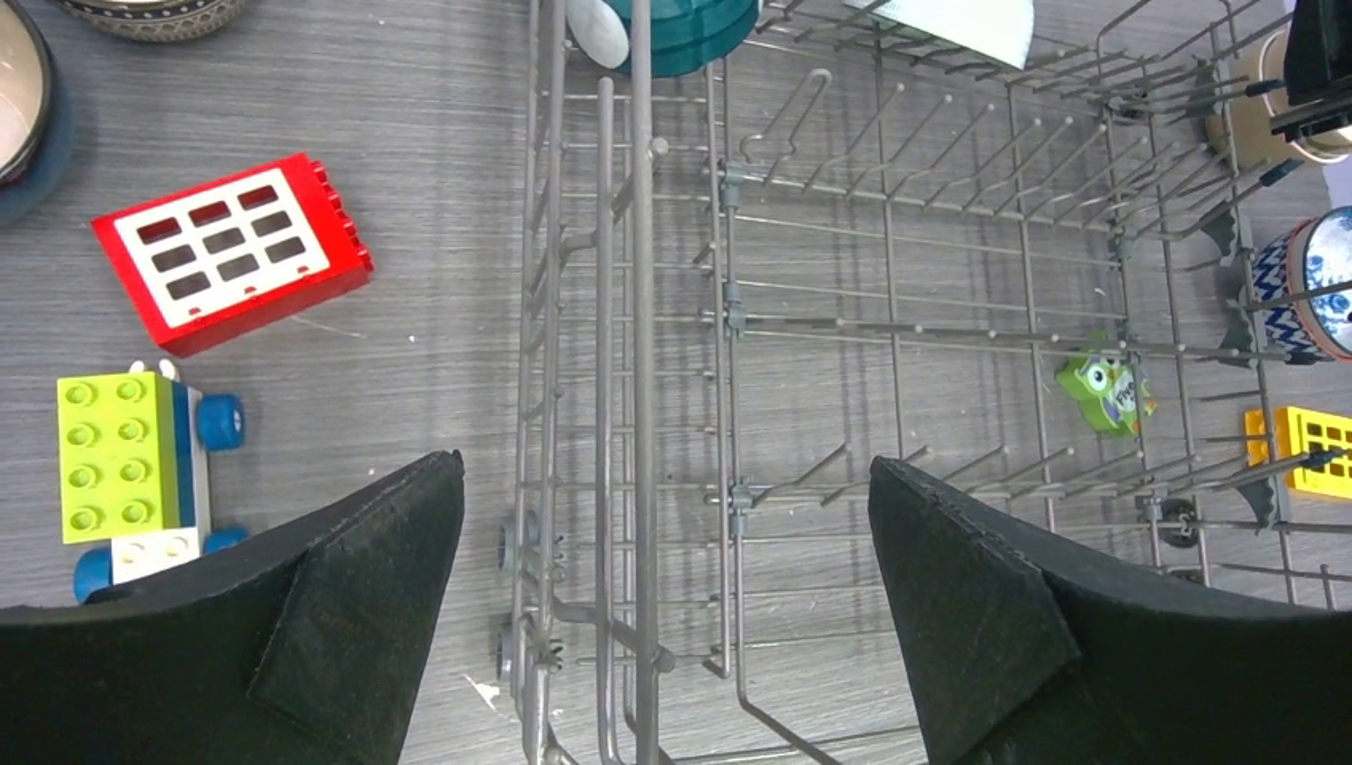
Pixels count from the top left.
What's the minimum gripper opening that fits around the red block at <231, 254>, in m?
0.068

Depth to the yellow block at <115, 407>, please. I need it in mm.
267

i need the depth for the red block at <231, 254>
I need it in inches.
12.6

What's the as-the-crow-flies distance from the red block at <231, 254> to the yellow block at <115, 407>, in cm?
8.8

